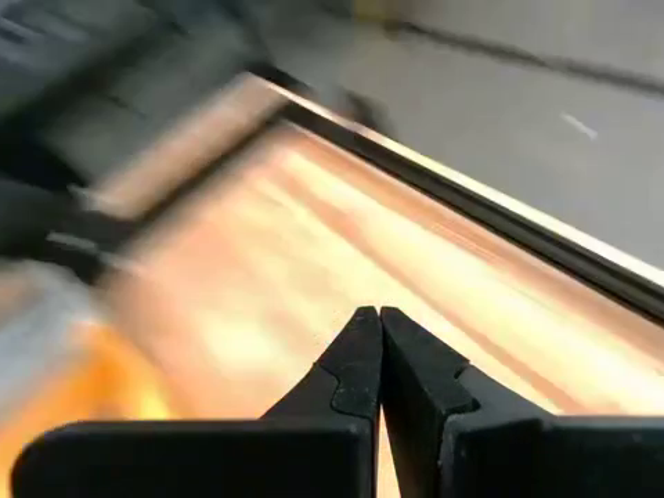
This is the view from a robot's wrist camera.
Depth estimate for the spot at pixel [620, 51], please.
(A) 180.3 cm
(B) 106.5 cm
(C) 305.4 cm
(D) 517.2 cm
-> (A) 180.3 cm
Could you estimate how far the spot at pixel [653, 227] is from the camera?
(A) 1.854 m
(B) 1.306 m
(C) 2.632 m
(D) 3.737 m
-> (B) 1.306 m
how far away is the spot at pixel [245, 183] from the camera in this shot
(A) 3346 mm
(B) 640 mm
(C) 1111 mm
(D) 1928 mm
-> (B) 640 mm
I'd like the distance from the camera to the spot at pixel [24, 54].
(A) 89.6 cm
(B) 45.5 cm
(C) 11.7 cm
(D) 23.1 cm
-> (A) 89.6 cm
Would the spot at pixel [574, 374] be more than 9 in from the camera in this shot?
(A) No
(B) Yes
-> (B) Yes
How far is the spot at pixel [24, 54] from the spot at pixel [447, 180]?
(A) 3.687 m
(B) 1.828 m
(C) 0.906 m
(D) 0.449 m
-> (C) 0.906 m
